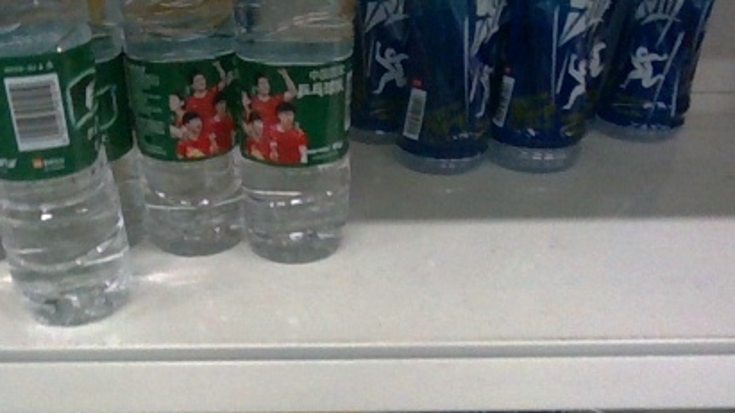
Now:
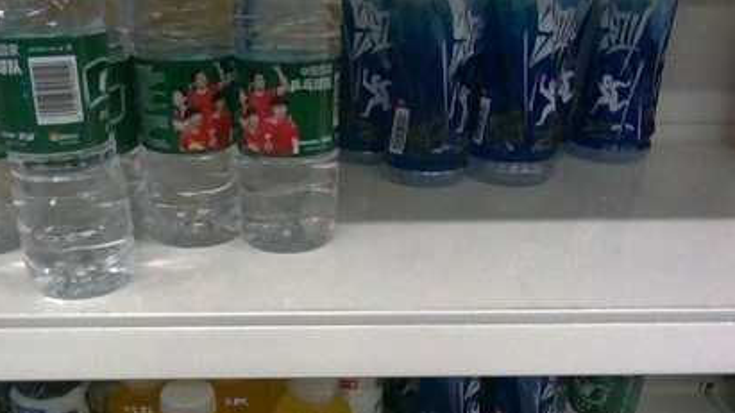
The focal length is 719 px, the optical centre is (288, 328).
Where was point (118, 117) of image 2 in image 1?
[110, 120]
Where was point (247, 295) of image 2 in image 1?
[252, 320]
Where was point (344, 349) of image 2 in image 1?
[355, 382]
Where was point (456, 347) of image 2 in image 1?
[474, 379]
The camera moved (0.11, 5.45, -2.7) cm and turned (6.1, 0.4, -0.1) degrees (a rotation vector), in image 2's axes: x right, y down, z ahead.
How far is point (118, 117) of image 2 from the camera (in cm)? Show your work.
Same point in image 1: (110, 120)
Lens distortion: small
With the camera's turn undone = (110, 120) rotated by (-6.1, -0.4, 0.1) degrees = (109, 200)
Shift in y = 200 - 117 = 83 px
Pixels from centre = 200 - 328 = -128 px
Depth = (focal length · move down - pixels from centre · move ahead) / shift = (719 · 5.45 - (-128) · (-2.7)) / 83 = (3918.55 - 345.6) / 83 = 3572.95 / 83 = 43.0 cm
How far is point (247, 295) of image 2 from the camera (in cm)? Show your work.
Same point in image 1: (252, 320)
Lens distortion: small
With the camera's turn undone = (252, 320) rotated by (-6.1, -0.4, 0.1) degrees = (247, 397)
Shift in y = 397 - 295 = 102 px
Pixels from centre = 397 - 328 = 69 px
Depth = (focal length · move down - pixels from centre · move ahead) / shift = (719 · 5.45 - 69 · (-2.7)) / 102 = (3918.55 - (-186.3)) / 102 = 4104.85 / 102 = 40.2 cm
